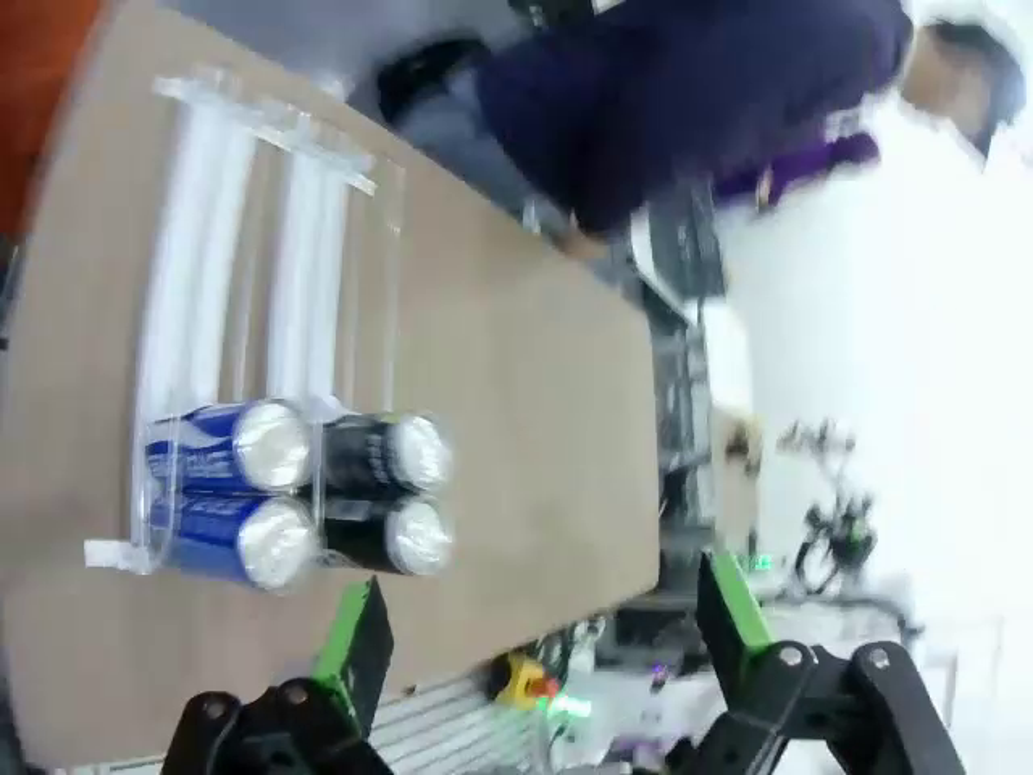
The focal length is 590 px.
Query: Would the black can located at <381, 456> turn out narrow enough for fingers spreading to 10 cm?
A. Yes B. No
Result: A.
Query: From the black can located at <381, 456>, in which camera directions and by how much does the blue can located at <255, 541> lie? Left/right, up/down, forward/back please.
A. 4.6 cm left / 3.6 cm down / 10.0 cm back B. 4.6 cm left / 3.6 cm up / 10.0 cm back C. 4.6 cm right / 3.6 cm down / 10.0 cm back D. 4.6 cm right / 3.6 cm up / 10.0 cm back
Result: A.
